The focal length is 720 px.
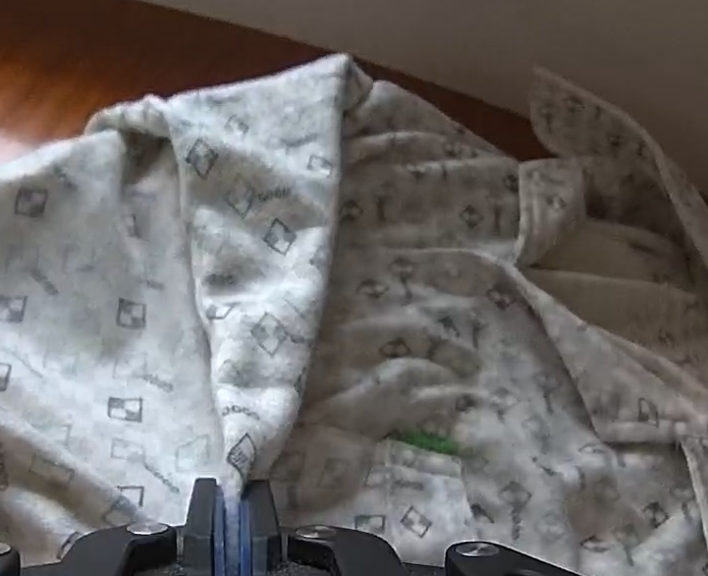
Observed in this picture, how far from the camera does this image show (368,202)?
0.298 m

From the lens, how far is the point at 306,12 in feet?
1.438

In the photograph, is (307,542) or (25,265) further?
(25,265)

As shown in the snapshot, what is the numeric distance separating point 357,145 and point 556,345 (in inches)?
4.33

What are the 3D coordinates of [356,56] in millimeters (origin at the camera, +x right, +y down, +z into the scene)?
(5, -141, 451)

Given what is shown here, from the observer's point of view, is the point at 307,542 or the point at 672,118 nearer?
the point at 307,542

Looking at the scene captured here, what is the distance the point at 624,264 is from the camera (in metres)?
0.349

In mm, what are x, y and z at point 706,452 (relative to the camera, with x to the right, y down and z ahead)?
(135, 57, 260)

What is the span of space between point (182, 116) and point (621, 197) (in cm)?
23.6

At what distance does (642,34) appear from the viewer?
1.360 feet

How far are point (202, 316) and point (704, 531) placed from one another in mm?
186

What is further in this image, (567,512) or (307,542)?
(567,512)

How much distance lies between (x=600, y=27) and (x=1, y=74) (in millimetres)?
334

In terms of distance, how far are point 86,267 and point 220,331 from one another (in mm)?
51

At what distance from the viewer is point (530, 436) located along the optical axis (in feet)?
0.812

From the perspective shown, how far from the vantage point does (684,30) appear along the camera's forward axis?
0.408 metres

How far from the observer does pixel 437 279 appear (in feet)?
0.933

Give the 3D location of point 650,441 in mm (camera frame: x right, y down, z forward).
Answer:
(111, 53, 260)

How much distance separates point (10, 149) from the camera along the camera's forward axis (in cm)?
29.7

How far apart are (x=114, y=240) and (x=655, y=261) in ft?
0.845

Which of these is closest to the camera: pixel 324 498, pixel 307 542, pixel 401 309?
pixel 307 542

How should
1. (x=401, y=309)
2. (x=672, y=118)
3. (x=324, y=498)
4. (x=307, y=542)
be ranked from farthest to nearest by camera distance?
(x=672, y=118) → (x=401, y=309) → (x=324, y=498) → (x=307, y=542)

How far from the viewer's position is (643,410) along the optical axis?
26.6 centimetres
